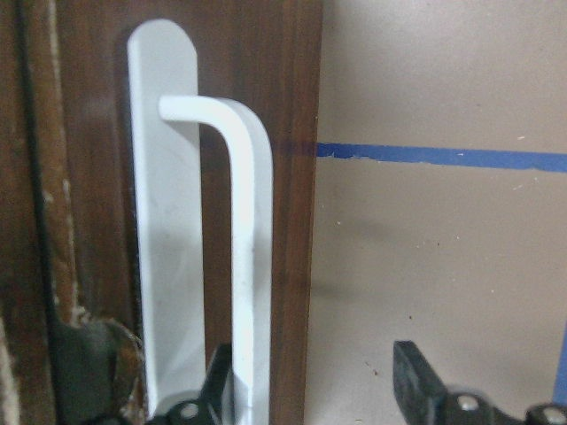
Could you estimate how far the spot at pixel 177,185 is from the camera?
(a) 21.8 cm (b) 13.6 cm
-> (b) 13.6 cm
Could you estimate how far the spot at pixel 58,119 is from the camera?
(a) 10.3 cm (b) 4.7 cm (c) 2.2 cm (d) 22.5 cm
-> (a) 10.3 cm
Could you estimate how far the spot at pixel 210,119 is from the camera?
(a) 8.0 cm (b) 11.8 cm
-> (b) 11.8 cm
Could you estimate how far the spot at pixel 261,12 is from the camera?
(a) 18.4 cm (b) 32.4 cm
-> (a) 18.4 cm
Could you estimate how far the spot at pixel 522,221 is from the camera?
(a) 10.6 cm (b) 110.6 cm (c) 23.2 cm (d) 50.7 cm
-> (c) 23.2 cm
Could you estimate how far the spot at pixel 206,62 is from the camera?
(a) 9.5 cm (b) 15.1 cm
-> (b) 15.1 cm
